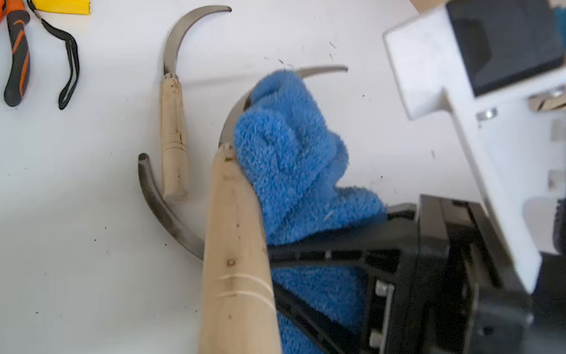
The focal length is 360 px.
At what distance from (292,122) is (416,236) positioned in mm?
70

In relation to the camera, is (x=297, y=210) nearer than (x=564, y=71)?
No

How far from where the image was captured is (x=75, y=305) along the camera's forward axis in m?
0.26

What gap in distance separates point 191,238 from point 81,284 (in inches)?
3.64

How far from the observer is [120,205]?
0.994ft

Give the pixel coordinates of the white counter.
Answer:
[6, 254]

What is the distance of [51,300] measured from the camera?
250mm

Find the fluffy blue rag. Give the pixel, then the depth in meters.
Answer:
(292, 163), 0.161 meters

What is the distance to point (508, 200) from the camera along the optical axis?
0.410 ft

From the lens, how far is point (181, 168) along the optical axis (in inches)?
12.67

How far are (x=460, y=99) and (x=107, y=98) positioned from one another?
0.32 metres

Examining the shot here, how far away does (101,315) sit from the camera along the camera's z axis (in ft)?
0.85

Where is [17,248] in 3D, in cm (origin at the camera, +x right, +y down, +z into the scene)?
(-20.4, 5.1, 25.7)

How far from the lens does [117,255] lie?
0.930ft

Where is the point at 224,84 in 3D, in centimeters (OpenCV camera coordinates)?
(-6.9, -9.8, 41.3)

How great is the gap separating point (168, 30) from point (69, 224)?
9.66 inches

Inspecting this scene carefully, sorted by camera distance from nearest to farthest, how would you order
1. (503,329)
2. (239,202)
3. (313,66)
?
(503,329)
(239,202)
(313,66)

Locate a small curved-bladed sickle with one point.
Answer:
[234, 265]

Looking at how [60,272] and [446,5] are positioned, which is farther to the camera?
[60,272]

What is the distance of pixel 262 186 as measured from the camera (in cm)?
15.3

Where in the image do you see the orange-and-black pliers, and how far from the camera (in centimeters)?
[18, 44], 31.0 centimeters
